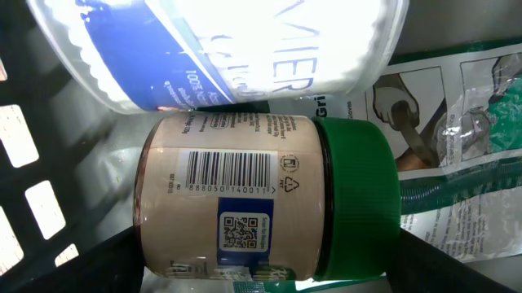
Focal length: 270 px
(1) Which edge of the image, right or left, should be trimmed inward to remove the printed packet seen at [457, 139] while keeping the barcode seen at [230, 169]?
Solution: Right.
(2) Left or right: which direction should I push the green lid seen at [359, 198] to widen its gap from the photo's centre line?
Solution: Right.
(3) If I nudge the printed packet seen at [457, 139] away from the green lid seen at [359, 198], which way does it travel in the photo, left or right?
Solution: Right.
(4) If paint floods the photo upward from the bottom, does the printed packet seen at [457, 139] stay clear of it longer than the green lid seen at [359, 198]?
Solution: Yes.
